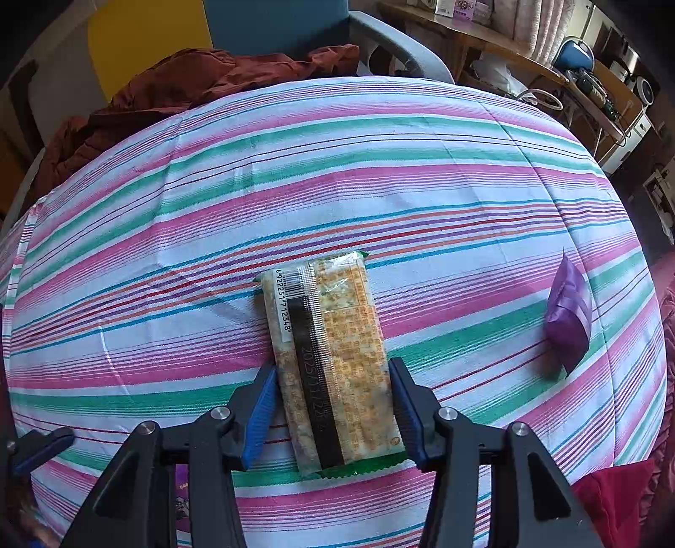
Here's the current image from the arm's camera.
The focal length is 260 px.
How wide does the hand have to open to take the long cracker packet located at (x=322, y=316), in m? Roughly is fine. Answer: 0.05 m
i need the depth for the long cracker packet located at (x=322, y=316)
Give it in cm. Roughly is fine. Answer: 11 cm
